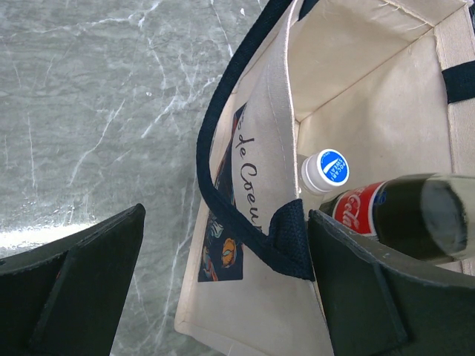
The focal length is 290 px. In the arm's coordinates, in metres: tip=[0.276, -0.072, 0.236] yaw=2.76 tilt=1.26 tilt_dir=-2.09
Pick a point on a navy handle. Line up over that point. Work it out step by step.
Navy handle: at (286, 237)
Where the gripper would land: (154, 254)
Offset right in the image: about 0.023 m
Offset up in the image: about -0.014 m, after correcting for the viewing angle (in raw pixels, the point is above the landing spot)
Image right, in the arm's axes = (cos(yaw), sin(yaw)) = (cos(2.76), sin(2.76)) = (-0.928, 0.372)
Image up, in the arm's axes = (-sin(yaw), cos(yaw)) = (-0.372, -0.928)
Move = offset right * image right + offset up * image up = 0.023 * (-0.928, 0.372) + (-0.014) * (-0.372, -0.928) = (-0.016, 0.022) m
New position = tip + move = (0.276, -0.072) + (-0.016, 0.022) = (0.260, -0.050) m
Length of the move = sqrt((-0.016)^2 + 0.022^2) = 0.027 m
Lined up already (within 0.02 m)? 0.027 >= 0.02, so no
